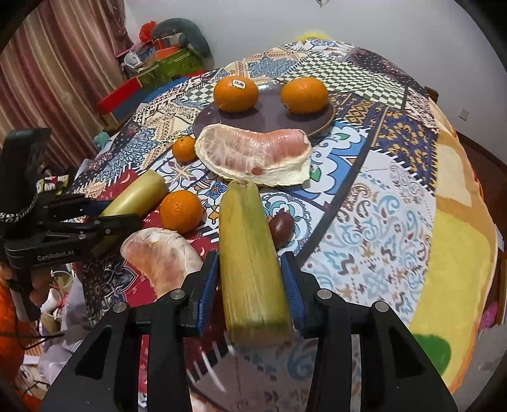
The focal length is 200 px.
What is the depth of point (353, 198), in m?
0.144
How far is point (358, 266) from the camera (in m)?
0.113
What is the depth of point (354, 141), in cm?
18.3
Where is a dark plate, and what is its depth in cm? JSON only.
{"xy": [270, 115], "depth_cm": 25.0}
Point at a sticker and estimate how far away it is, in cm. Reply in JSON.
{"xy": [236, 83], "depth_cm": 22.6}
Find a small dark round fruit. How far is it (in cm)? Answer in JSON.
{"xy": [282, 223], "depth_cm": 13.5}
